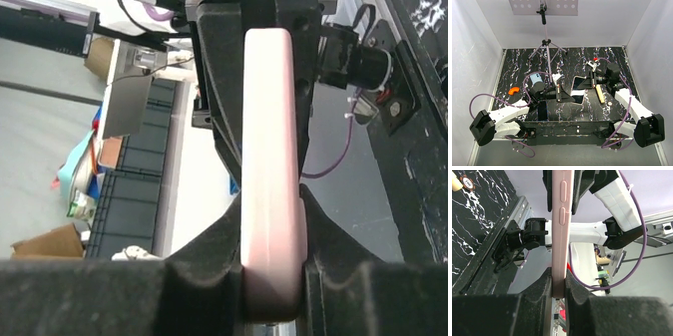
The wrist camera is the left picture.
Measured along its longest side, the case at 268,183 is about 7 centimetres.
